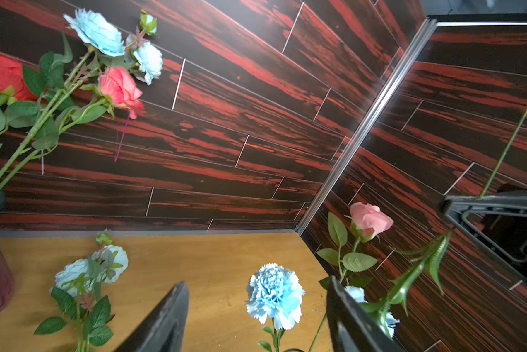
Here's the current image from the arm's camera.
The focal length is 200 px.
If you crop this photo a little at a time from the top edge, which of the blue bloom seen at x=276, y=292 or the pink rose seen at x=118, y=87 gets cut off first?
the pink rose

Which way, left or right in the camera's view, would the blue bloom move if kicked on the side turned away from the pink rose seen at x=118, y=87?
left

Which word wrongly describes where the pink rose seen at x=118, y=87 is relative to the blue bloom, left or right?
right

